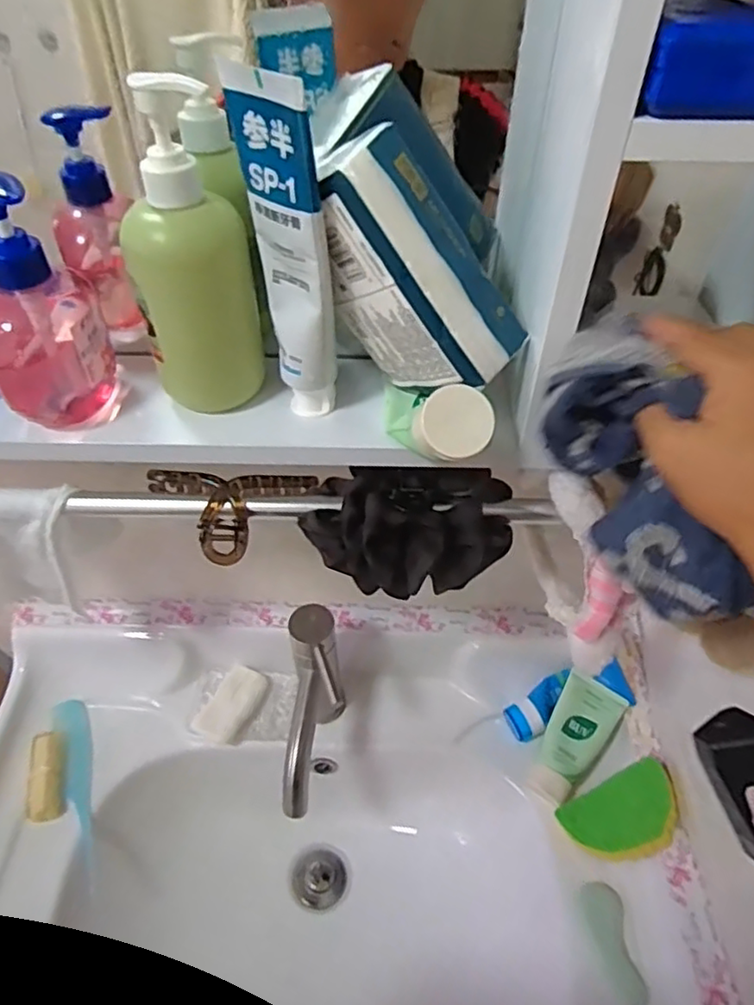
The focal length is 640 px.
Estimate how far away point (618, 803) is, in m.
0.59
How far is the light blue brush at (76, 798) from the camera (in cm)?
67.0
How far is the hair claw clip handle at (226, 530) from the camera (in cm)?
45.4
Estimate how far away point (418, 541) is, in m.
0.42
